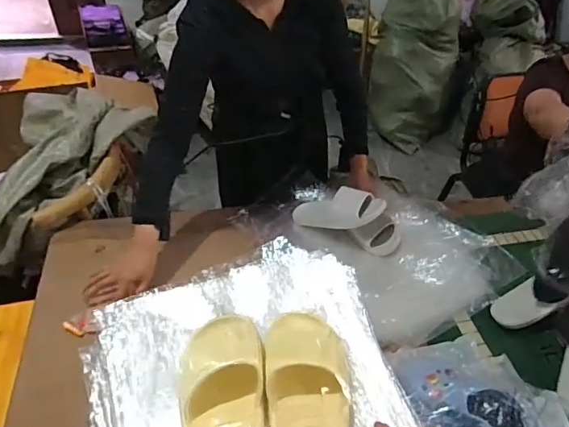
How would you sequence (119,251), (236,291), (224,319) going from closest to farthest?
(224,319) → (236,291) → (119,251)

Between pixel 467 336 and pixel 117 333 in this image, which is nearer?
pixel 117 333

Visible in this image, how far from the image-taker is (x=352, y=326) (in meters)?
0.657

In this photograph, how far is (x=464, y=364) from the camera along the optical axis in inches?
36.08

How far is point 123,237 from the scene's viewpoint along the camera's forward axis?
47.43 inches

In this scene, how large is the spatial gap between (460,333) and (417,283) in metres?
0.149

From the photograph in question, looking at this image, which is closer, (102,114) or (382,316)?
(382,316)

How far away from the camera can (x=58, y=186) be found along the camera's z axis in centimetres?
129.3

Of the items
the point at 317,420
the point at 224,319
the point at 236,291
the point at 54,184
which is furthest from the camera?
the point at 54,184

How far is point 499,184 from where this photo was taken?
6.071 ft

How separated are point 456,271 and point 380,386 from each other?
582mm

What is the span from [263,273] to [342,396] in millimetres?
239

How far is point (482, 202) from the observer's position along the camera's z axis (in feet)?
4.514

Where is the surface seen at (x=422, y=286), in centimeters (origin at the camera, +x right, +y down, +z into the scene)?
(32.9, 17.2, 104.6)

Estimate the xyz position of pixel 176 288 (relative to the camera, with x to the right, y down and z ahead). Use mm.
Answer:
(-153, 111, 699)

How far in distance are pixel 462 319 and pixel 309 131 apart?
0.651 meters

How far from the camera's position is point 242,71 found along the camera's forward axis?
3.898 ft

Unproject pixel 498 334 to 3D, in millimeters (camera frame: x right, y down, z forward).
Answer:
(497, 281, 1006)

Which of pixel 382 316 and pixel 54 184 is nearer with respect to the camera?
pixel 382 316

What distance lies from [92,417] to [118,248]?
0.650m

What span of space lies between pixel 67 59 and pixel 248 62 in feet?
5.999

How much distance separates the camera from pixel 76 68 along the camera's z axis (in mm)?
2568

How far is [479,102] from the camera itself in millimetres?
1985
